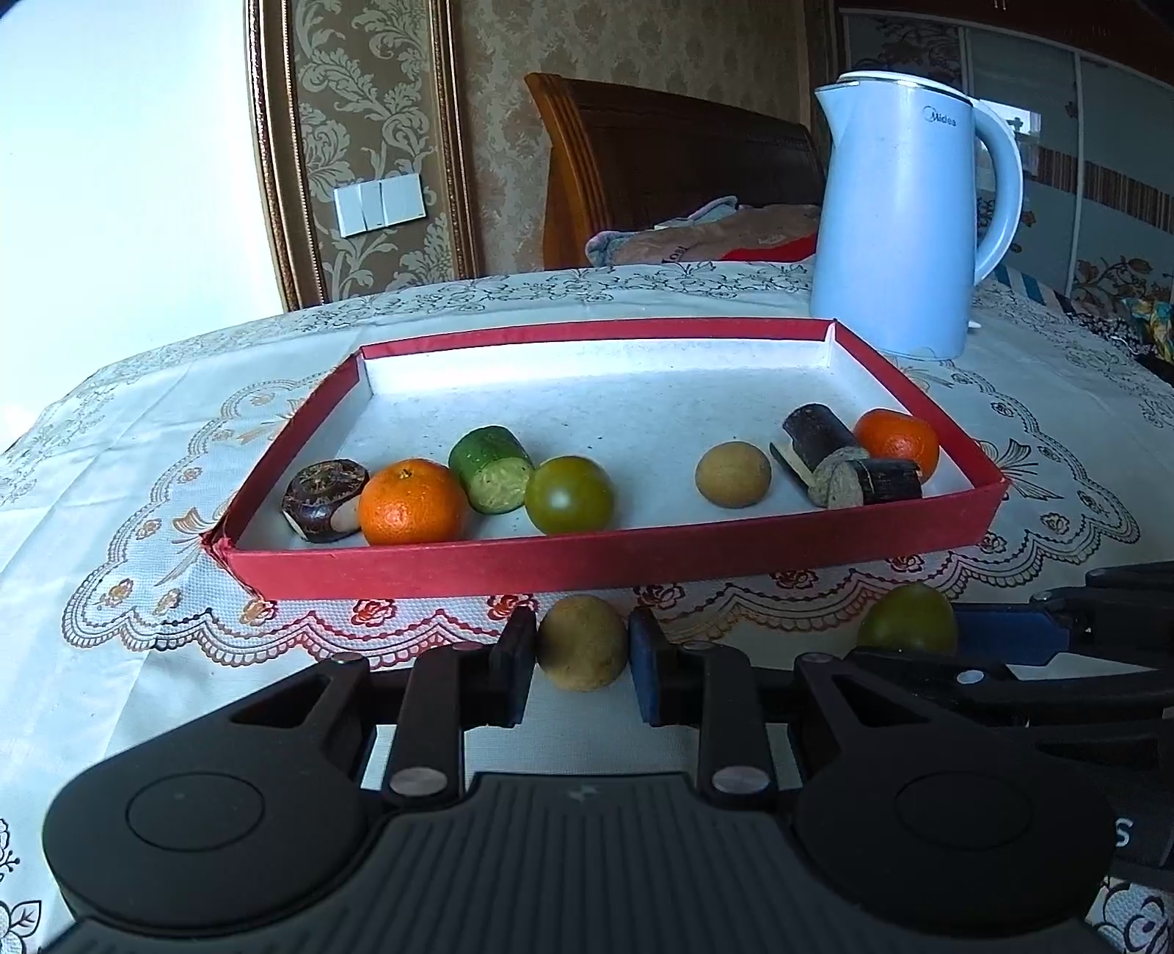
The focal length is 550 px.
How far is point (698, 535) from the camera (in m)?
0.176
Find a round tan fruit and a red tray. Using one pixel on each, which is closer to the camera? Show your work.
Round tan fruit: at (582, 643), depth: about 14.1 cm
Red tray: at (602, 566), depth: about 18.4 cm
Comparison: 14.1 < 18.4
Closer to the camera: round tan fruit
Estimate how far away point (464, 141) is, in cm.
92.4
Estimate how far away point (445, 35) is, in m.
0.762
